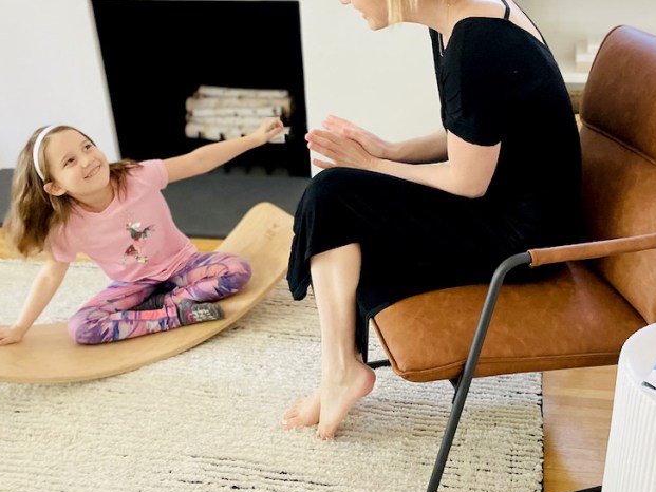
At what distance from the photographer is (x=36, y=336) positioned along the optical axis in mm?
2211

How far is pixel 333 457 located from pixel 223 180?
1776mm

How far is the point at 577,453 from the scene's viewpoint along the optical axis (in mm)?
1746

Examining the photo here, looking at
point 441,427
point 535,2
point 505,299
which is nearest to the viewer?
point 505,299

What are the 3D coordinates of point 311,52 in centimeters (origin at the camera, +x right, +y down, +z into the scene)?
(-6, -73, 298)

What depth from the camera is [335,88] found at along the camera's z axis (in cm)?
302

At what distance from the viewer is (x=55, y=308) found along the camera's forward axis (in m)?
2.48

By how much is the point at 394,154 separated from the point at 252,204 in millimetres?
1339

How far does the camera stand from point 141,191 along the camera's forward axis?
217 cm

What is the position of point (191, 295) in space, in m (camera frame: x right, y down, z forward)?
(-0.38, 0.14, 2.26)

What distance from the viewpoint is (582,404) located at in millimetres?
1885

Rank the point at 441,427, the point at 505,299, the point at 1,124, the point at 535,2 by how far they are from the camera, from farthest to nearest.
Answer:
the point at 1,124 → the point at 535,2 → the point at 441,427 → the point at 505,299

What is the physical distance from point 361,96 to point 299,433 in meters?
1.53

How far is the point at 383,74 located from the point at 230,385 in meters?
1.41

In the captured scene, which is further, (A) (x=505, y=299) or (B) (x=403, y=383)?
(B) (x=403, y=383)

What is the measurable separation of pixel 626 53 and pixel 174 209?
193 cm

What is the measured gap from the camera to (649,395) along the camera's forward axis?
117cm

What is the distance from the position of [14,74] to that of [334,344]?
89.6 inches

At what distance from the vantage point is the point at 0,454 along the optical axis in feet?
6.22

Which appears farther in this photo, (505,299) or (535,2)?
(535,2)

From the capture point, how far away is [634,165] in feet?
5.12

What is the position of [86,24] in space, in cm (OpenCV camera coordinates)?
(-94, -87, 316)

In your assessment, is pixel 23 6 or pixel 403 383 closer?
pixel 403 383
